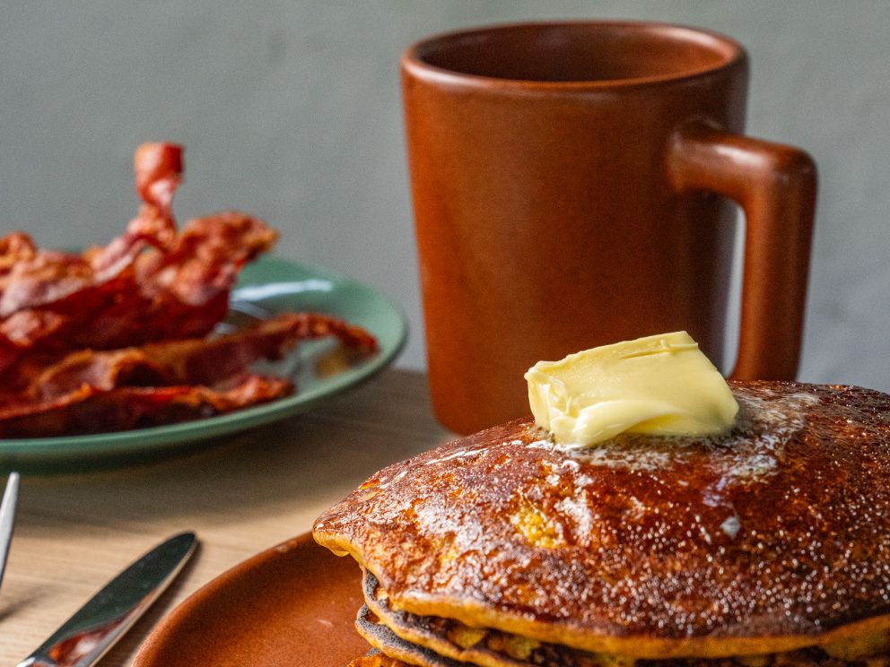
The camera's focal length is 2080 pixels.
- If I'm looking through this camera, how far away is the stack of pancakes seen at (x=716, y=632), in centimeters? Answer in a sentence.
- The range from the camera to the stack of pancakes seen at (x=716, y=632) is 34.5 cm.
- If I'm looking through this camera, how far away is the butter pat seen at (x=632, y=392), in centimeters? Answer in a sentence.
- The range from the camera to the butter pat seen at (x=632, y=392) is 38.7 cm.
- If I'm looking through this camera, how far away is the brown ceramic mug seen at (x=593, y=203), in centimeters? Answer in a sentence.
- The range from the camera to the brown ceramic mug seen at (x=593, y=203) is 53.5 cm.
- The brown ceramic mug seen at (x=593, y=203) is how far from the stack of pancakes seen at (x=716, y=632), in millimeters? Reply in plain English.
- Straight-line distance, the stack of pancakes seen at (x=716, y=632) to the brown ceramic mug seen at (x=593, y=203): 214 mm.
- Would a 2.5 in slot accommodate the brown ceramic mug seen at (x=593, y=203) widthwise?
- No
